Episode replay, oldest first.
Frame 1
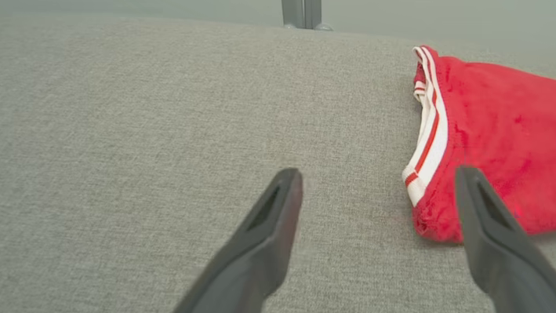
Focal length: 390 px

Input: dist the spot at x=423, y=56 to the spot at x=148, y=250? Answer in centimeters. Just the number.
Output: 21.7
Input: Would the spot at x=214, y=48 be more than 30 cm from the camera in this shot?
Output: yes
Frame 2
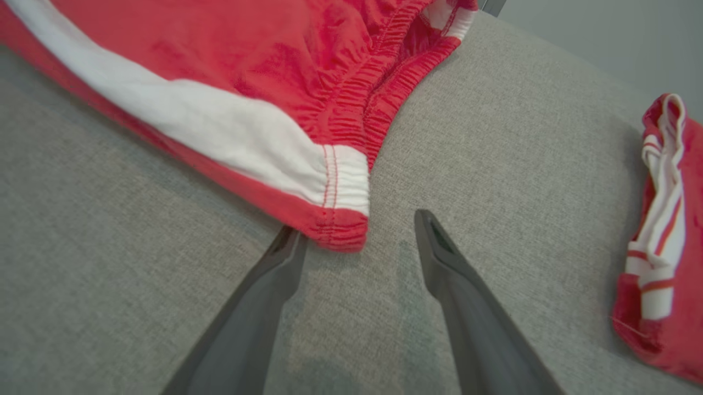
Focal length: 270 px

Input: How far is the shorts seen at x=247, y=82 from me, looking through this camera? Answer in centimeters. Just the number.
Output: 13.1
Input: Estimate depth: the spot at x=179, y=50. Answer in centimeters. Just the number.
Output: 13.5
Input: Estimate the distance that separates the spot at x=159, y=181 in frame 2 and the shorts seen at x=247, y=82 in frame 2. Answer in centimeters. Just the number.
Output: 6.1
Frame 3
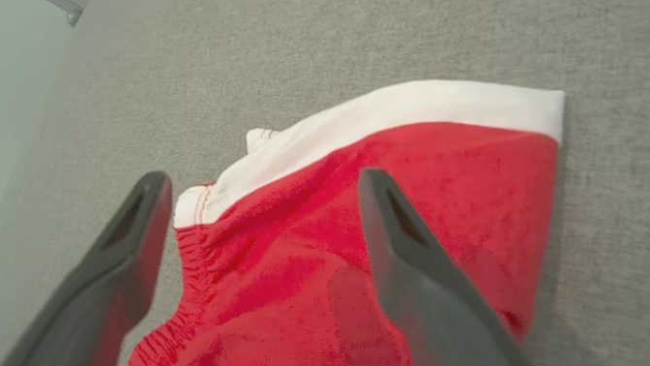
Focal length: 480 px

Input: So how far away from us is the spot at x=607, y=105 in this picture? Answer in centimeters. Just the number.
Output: 16.0
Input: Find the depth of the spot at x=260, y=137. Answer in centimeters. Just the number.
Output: 24.3
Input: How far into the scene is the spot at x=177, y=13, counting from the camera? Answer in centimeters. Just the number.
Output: 35.3
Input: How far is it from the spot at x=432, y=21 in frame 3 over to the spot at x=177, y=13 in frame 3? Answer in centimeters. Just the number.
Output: 22.7
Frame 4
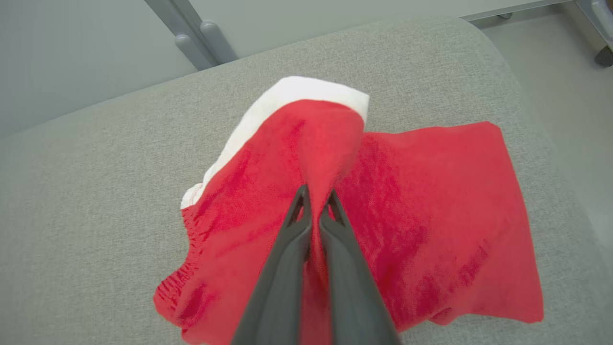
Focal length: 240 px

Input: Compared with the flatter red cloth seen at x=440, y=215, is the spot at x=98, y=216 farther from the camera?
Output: yes
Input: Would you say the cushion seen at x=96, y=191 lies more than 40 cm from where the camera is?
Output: no
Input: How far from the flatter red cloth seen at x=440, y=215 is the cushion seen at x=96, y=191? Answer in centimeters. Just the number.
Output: 32.5
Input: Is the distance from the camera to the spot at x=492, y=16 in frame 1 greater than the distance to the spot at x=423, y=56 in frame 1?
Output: yes
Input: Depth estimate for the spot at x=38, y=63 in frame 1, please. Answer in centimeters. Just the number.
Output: 35.0
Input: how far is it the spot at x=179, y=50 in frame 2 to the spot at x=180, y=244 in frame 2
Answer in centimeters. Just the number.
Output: 10.0
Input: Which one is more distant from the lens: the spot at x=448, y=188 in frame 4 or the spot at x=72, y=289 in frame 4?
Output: spot at x=72, y=289 in frame 4
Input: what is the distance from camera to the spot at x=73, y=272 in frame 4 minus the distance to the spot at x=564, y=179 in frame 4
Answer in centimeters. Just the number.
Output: 3.7
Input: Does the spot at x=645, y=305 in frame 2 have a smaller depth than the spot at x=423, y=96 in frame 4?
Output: yes
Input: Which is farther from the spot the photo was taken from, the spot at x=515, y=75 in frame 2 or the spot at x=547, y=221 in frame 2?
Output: spot at x=515, y=75 in frame 2
